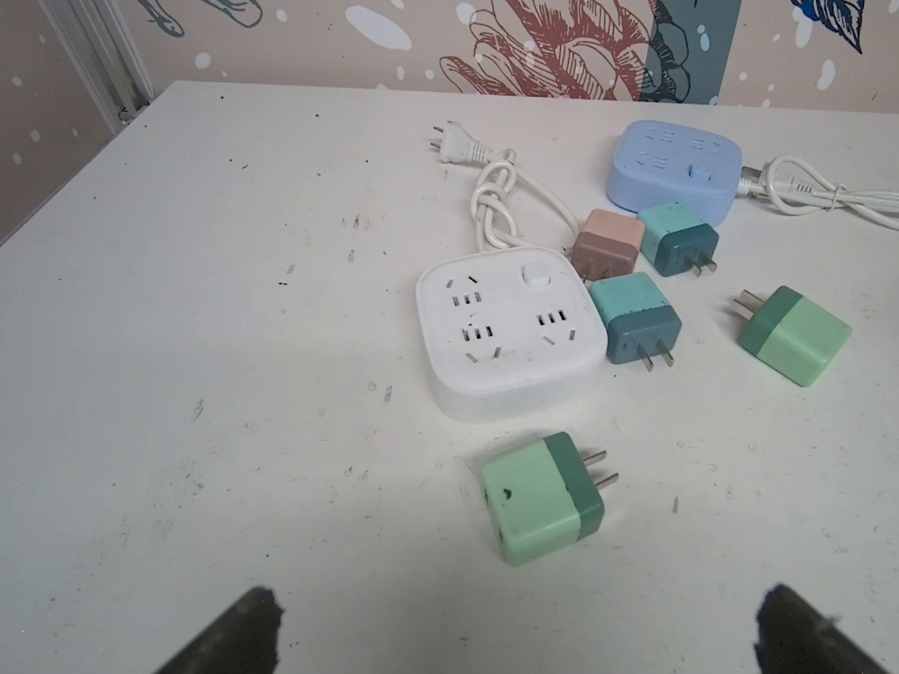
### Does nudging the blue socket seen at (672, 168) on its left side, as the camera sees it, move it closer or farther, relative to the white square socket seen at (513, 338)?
Farther

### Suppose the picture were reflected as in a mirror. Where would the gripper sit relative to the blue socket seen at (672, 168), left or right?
Right

